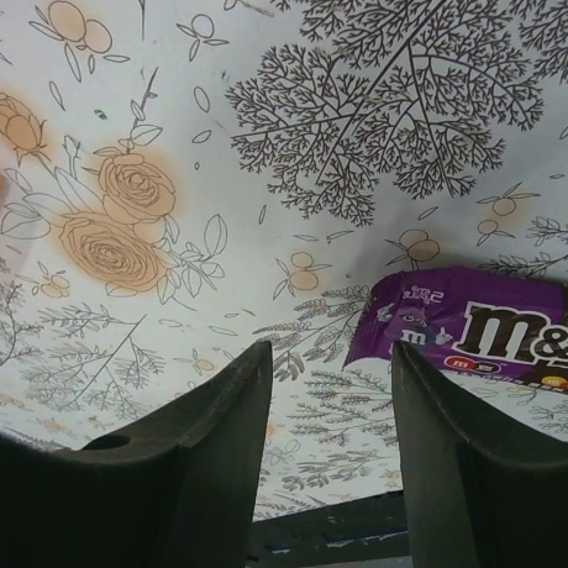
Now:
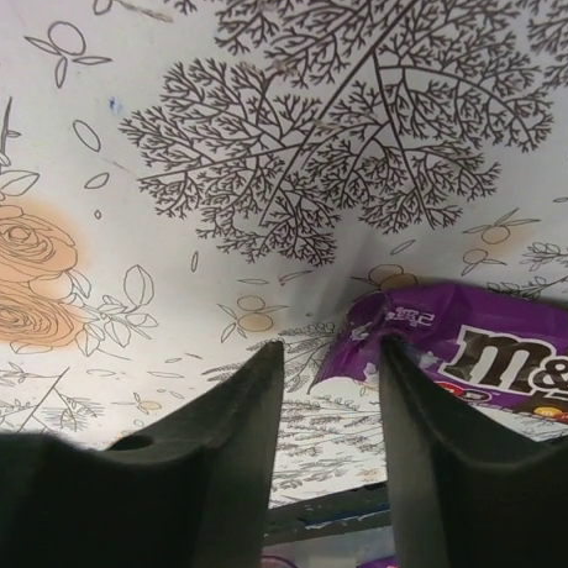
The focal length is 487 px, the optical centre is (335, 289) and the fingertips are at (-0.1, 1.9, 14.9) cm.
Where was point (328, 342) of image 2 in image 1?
[362, 309]
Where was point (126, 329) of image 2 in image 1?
[199, 277]
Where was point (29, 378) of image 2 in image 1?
[111, 323]
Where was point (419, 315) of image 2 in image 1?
[431, 293]
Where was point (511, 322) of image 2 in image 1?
[510, 297]
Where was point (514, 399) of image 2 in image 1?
[521, 369]
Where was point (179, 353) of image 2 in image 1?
[237, 308]
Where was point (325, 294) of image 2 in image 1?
[363, 255]
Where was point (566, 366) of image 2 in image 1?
[561, 334]
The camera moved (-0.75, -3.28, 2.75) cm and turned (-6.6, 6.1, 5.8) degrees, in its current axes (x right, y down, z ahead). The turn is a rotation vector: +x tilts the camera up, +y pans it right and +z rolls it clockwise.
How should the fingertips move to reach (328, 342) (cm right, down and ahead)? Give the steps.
Match in image 1: (362, 309)
Lens distortion: small
Corrected for the turn = (362, 309) rotated by (6.6, -6.1, -5.8) degrees = (309, 253)
Parallax in y = 253 − 342 = -89 px
Pixels from centre = 253 − 289 = -36 px
Depth = (focal length × move down − pixels from centre × move ahead) / parallax = (487 × (-3.28) − (-36) × 2.75) / (-89) = (-1597.36 − (-99)) / (-89) = -1498.36 / (-89) = 16.8 cm
Right of the camera = (x − centre x) × depth / focal length = (328 − 335) × 16.8 / 487 = -0.2 cm
Down from the camera = (y − centre y) × depth / focal length = (342 − 289) × 16.8 / 487 = 1.8 cm
Offset = (right, down, depth) − fingertips = (-0.2, 1.8, 16.8) − (-0.1, 1.9, 14.9) = (-0.1, -0.1, 1.9) cm
Between the fingers? maybe
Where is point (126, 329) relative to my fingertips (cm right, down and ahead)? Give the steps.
Match in image 1: (199, 277)
Lens distortion: small
Corrected for the turn = (199, 277) rotated by (6.6, -6.1, -5.8) degrees = (136, 236)
Parallax in y = 236 − 329 = -93 px
Pixels from centre = 236 − 289 = -53 px
Depth = (focal length × move down − pixels from centre × move ahead) / parallax = (487 × (-3.28) − (-53) × 2.75) / (-93) = (-1597.36 − (-145.75)) / (-93) = -1451.61 / (-93) = 15.6 cm
Right of the camera = (x − centre x) × depth / focal length = (126 − 335) × 15.6 / 487 = -6.7 cm
Down from the camera = (y − centre y) × depth / focal length = (329 − 289) × 15.6 / 487 = 1.3 cm
Offset = (right, down, depth) − fingertips = (-6.7, 1.3, 15.6) − (-0.1, 1.9, 14.9) = (-6.6, -0.6, 0.7) cm
Between the fingers? no
